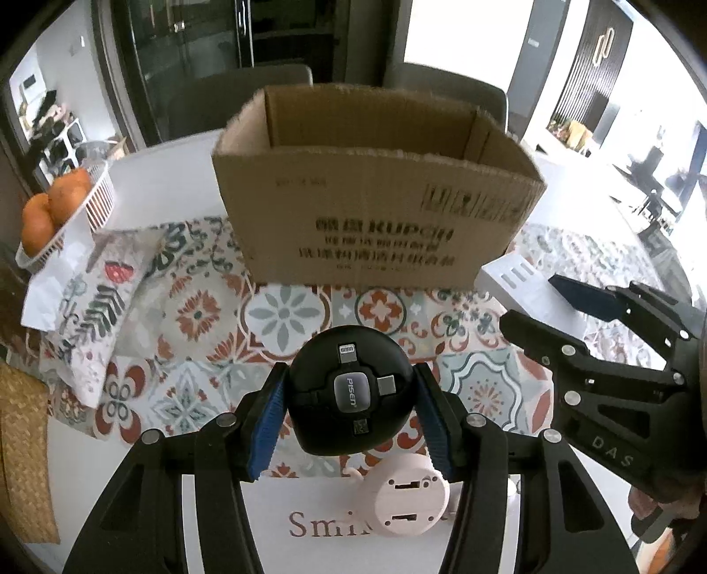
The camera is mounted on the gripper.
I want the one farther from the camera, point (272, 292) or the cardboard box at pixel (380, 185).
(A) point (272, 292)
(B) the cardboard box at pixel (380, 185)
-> A
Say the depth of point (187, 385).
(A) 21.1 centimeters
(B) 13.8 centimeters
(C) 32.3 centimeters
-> A
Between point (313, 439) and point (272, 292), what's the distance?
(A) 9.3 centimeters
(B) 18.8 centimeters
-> B
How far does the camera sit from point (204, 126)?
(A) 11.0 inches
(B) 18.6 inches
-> B
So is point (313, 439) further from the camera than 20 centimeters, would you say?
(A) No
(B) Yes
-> A
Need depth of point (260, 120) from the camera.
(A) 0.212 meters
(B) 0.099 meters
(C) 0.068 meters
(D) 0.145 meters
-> A
